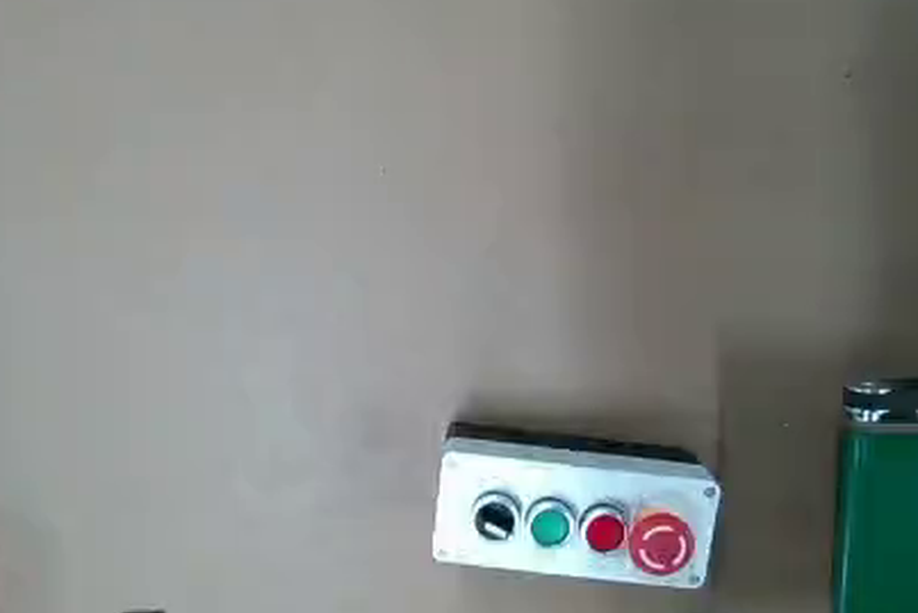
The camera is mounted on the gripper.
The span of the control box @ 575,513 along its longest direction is 17.2 centimeters.
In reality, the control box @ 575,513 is 9.0 centimeters wide.
